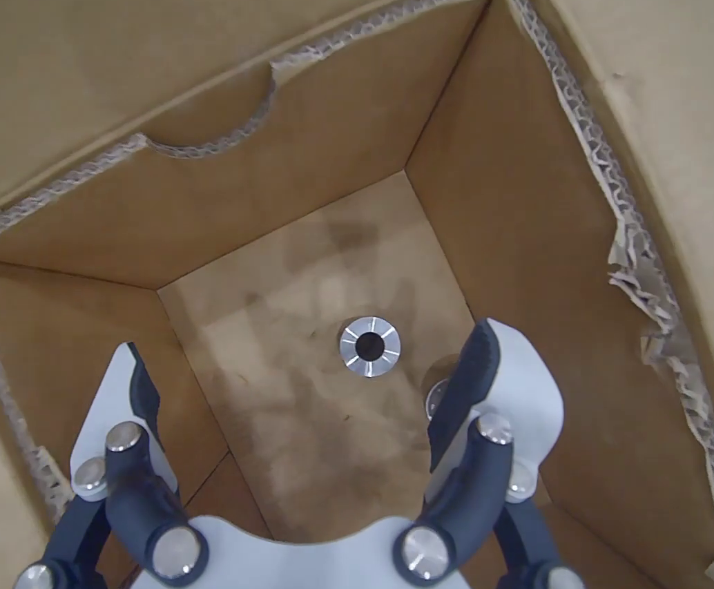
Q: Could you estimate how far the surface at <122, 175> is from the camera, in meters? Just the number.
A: 0.114
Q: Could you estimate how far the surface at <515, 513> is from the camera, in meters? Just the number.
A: 0.077
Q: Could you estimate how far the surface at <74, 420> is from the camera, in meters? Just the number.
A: 0.126
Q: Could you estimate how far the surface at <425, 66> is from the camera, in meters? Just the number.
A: 0.147
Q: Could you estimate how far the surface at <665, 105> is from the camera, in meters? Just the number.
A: 0.114
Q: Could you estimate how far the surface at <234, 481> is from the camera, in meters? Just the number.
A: 0.229
